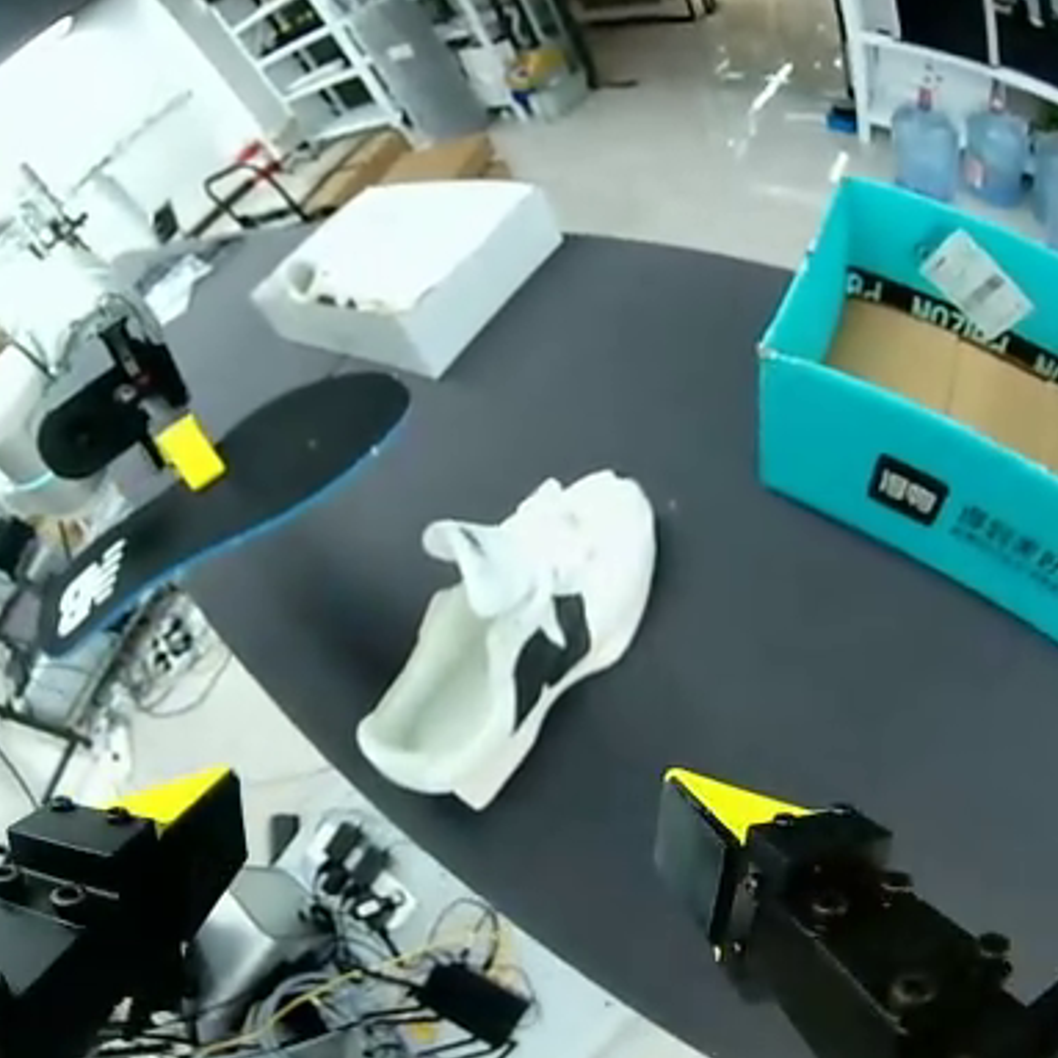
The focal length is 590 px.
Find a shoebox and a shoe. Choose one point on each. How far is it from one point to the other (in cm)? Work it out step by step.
Shoebox: pixel (404, 274), depth ≈ 73.6 cm
Shoe: pixel (545, 606), depth ≈ 39.3 cm
Difference across the image ≈ 45.6 cm
Depth difference = 73.6 - 39.3 = 34.3 cm
Total distance = √(difference across the image² + depth difference²) = √(45.6² + 34.3²) = 57.1 cm
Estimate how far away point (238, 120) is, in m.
3.516
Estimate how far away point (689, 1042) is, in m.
0.285
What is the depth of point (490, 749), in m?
0.388
